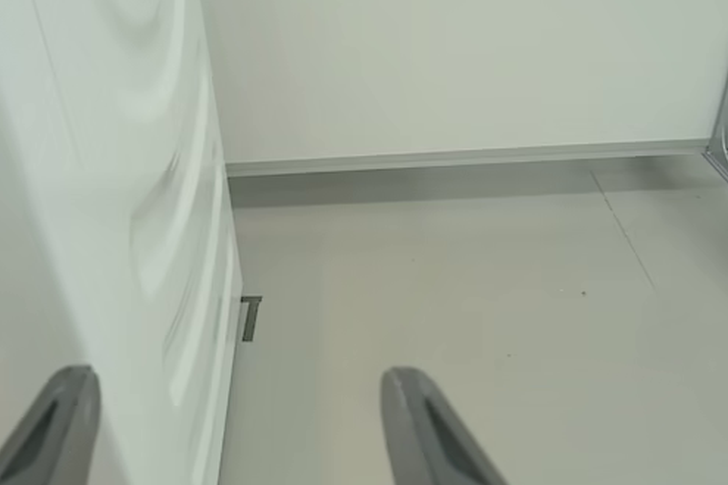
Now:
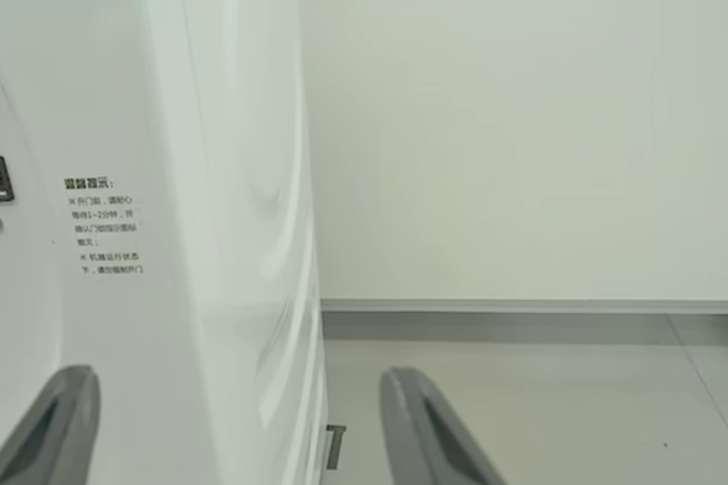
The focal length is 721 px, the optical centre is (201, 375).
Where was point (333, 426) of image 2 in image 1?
[248, 298]
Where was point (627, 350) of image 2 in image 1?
[547, 201]
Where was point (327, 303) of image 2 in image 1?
[234, 167]
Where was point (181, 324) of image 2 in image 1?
[2, 164]
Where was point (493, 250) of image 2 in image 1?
[408, 98]
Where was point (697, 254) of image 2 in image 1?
[619, 93]
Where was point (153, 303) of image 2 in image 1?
out of view
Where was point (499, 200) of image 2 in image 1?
[412, 40]
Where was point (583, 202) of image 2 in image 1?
[501, 38]
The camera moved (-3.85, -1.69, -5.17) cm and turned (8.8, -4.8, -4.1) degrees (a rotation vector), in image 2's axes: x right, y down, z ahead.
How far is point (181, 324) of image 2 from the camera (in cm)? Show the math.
Same point in image 1: (2, 164)
Lens distortion: small
Corrected for the turn = (2, 164) rotated by (-8.8, 4.8, 4.1) degrees = (82, 272)
Disparity in x = 82 - 181 = -99 px
Pixels from centre = 82 - 201 = -119 px
Depth = (focal length * move right - pixels from centre * move ahead) / disparity = (721 * (-3.85) - (-119) * (-5.17)) / (-99) = (-2775.85 - 615.23) / (-99) = -3391.08 / (-99) = 34.3 cm
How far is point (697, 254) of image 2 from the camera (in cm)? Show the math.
Same point in image 1: (619, 93)
Lens distortion: too large to triangulate
Depth: about 90.5 cm
